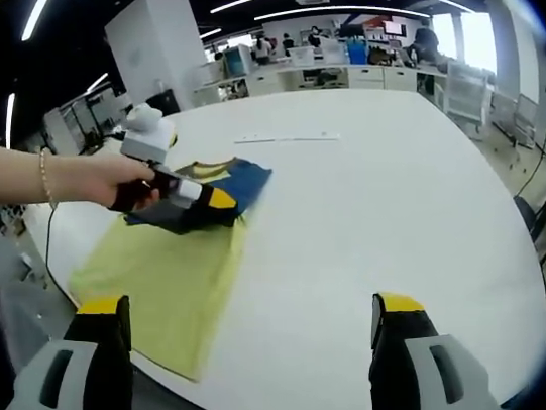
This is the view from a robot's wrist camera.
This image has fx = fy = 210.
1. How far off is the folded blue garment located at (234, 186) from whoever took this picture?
Roughly 16.2 in from the viewpoint.
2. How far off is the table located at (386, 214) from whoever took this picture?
Roughly 11.6 in from the viewpoint.
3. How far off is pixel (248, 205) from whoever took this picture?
Roughly 13.8 in from the viewpoint.
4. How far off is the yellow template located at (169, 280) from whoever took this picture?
Roughly 10.7 in from the viewpoint.
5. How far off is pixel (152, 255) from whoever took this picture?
Roughly 12.4 in from the viewpoint.
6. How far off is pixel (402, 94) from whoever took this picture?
Roughly 30.1 in from the viewpoint.
